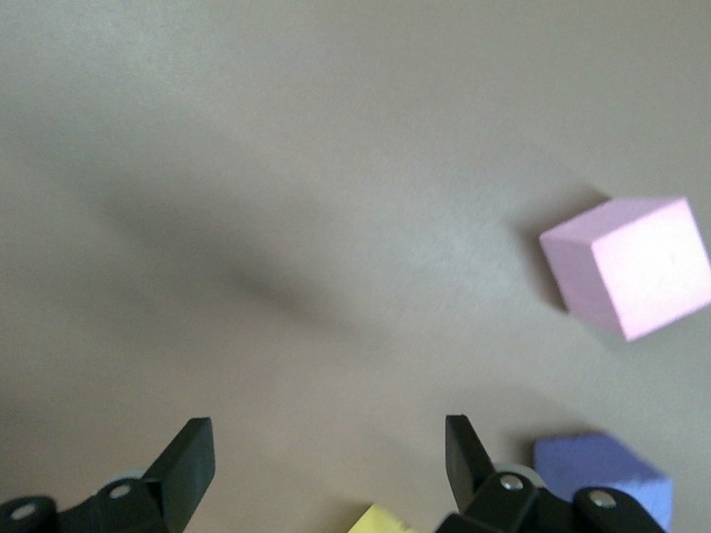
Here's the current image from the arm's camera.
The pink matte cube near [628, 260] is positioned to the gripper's right.
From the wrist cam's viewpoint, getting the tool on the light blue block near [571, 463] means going down.
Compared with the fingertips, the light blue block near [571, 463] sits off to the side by fifteen centimetres right.
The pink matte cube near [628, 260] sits twenty-four centimetres from the camera.
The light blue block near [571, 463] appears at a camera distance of twenty-eight centimetres.
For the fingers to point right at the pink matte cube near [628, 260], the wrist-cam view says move up.
